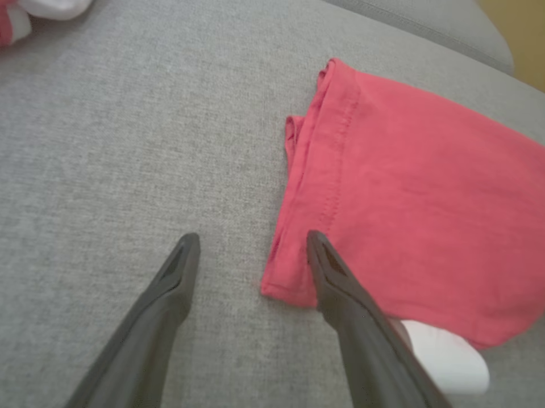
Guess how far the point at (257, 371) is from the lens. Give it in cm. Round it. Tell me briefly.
9 centimeters from the camera.
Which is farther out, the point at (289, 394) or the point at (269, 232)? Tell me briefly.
The more distant is the point at (269, 232).
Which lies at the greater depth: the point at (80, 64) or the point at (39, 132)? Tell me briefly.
Probably the point at (80, 64).
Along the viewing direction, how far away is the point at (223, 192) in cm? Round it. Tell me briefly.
Its depth is about 12 centimeters.
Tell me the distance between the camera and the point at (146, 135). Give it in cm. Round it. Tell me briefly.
Approximately 12 centimeters.
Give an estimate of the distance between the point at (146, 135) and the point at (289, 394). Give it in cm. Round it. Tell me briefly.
Roughly 12 centimeters in a straight line.
